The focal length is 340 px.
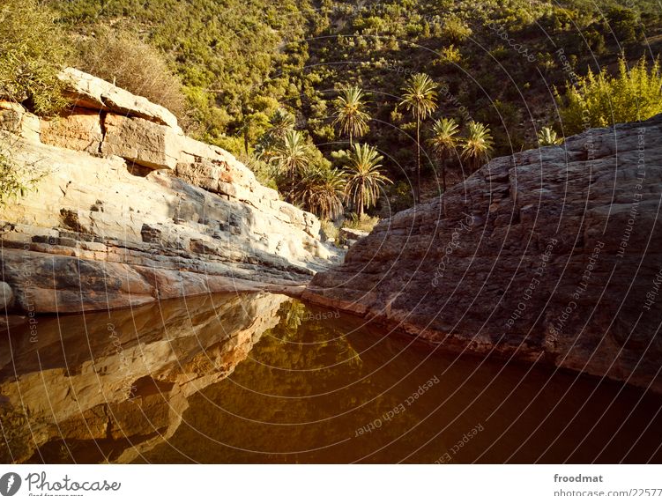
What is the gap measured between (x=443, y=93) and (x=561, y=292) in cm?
5262

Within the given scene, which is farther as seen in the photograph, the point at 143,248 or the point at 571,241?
the point at 143,248

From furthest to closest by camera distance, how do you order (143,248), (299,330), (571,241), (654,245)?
(143,248) → (299,330) → (571,241) → (654,245)

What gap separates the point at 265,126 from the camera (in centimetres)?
4210

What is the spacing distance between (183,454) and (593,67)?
52.9 meters

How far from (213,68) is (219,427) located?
51137 mm

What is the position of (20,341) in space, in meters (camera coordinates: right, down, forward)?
(-5.68, 1.71, 6.26)

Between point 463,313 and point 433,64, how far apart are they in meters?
53.9

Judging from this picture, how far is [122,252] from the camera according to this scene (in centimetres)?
1140

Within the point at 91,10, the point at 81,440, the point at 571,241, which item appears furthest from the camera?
the point at 91,10

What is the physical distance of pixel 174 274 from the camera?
1170cm

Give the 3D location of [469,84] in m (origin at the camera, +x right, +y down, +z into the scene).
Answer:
(19.99, -23.66, 49.04)

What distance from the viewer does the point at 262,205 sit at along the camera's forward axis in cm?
2047

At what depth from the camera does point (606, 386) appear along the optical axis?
4221mm

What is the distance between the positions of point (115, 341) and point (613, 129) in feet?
34.8

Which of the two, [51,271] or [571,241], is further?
[51,271]

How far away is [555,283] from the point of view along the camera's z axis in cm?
551

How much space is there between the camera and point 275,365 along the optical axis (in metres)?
5.20

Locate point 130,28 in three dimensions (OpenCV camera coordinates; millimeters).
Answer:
(-22826, -24926, 39014)

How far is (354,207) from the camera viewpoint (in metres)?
42.5

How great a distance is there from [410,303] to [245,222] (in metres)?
12.1

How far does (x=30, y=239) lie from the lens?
9.71 metres

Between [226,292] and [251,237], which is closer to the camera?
[226,292]
